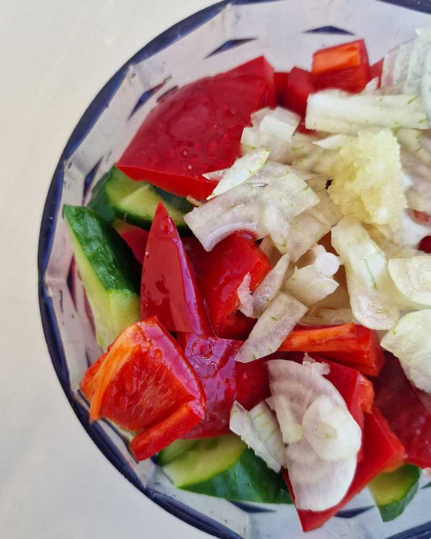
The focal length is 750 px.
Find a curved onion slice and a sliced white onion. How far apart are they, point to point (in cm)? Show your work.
Curved onion slice: pixel (258, 434), depth: about 21.5 cm
Sliced white onion: pixel (271, 328), depth: about 20.8 cm
Offset in the image plane: about 3.1 cm
Depth offset = 21.5 - 20.8 = 0.7 cm
Straight-line distance = sqrt(offset in the image plane^2 + depth offset^2) = sqrt(3.1^2 + 0.7^2) = 3.2 cm
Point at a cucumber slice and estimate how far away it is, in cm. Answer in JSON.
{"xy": [104, 272], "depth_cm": 21.0}
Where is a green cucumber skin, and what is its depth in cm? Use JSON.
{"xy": [246, 482], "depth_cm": 21.4}
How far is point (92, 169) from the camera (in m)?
0.241
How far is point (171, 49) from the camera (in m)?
0.236
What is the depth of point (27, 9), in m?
0.281
